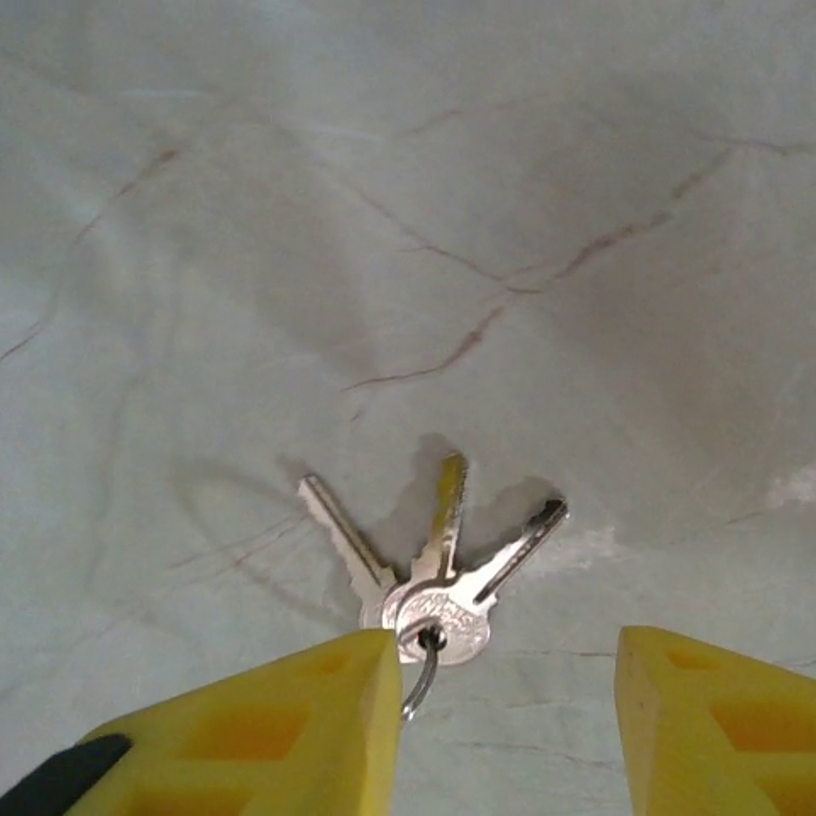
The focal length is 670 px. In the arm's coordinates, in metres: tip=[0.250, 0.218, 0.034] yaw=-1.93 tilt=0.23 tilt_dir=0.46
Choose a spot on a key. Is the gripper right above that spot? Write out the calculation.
Key: at (373, 578)
Going straight down, the gripper lands at: (528, 574)
Error right in the image: about -0.027 m
Error up in the image: about -0.004 m
Image right, in the arm's axes = (cos(yaw), sin(yaw)) = (cos(-1.93), sin(-1.93)) = (-0.352, -0.936)
Image up, in the arm's axes = (-sin(yaw), cos(yaw)) = (0.936, -0.352)
Move = error right * image right + error up * image up = -0.027 * (-0.352, -0.936) + (-0.004) * (0.936, -0.352) = (0.006, 0.027) m
New position = tip + move = (0.250, 0.218) + (0.006, 0.027) = (0.256, 0.245) m
Distance to move = sqrt(0.006^2 + 0.027^2) = 0.028 m
Lined up (within 0.02 m)? 0.028 >= 0.02, so no
